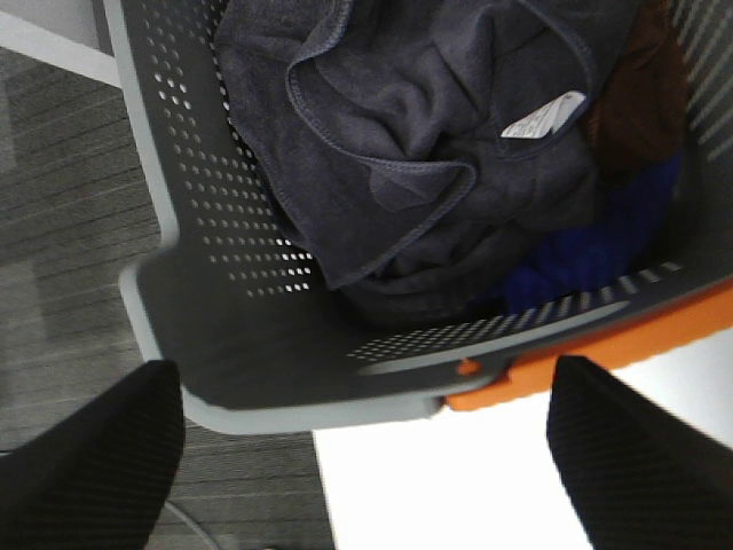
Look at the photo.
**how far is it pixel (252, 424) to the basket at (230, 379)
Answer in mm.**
37 millimetres

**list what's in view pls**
A grey basket with holes, dark grey, blue and brown fabric, a white tag, an orange strip, a white surface, a grey striped floor and two black gripper fingers.

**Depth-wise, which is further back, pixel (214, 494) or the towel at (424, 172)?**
Pixel (214, 494)

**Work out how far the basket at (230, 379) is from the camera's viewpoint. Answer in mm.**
252 millimetres

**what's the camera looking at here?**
A wrist or gripper camera is looking down into a grey perforated laundry basket holding dark, blue and brown fabric, with blurry black gripper fingers at the bottom edge.

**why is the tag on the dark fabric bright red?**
It isn't red, the tag is white.

